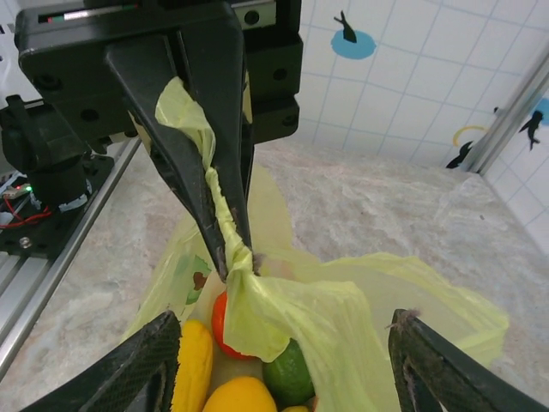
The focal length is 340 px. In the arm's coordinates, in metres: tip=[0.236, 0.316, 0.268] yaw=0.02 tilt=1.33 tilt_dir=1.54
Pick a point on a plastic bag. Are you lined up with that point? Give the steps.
Plastic bag: pixel (338, 319)
Going straight down, the gripper lands at: (281, 337)
Offset right in the image ≈ 0.019 m
Offset up in the image ≈ 0.010 m
Image right, in the arm's axes = (cos(yaw), sin(yaw)) = (cos(0.02), sin(0.02)) = (1.000, 0.020)
Image up, in the arm's axes = (-sin(yaw), cos(yaw)) = (-0.020, 1.000)
Move = offset right × image right + offset up × image up = 0.019 × (1.000, 0.020) + 0.010 × (-0.020, 1.000) = (0.019, 0.010) m
Target = tip + move = (0.236, 0.316) + (0.019, 0.010) = (0.255, 0.326) m
Distance to move = √(0.019² + 0.010²) = 0.021 m
Lined up (within 0.02 m)? 0.021 ≥ 0.02, so no
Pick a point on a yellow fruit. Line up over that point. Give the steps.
Yellow fruit: pixel (195, 358)
Going straight down, the gripper lands at: (281, 337)
Offset right in the image ≈ -0.034 m
Offset up in the image ≈ 0.086 m, ignoring height (the point only appears below the landing spot because of the viewpoint)
Image right, in the arm's axes = (cos(yaw), sin(yaw)) = (cos(0.02), sin(0.02)) = (1.000, 0.020)
Image up, in the arm's axes = (-sin(yaw), cos(yaw)) = (-0.020, 1.000)
Move = offset right × image right + offset up × image up = -0.034 × (1.000, 0.020) + 0.086 × (-0.020, 1.000) = (-0.036, 0.085) m
Target = tip + move = (0.236, 0.316) + (-0.036, 0.085) = (0.200, 0.401) m
Distance to move = √((-0.036)² + 0.085²) = 0.092 m
Already lined up (within 0.02 m)? 0.092 ≥ 0.02, so no
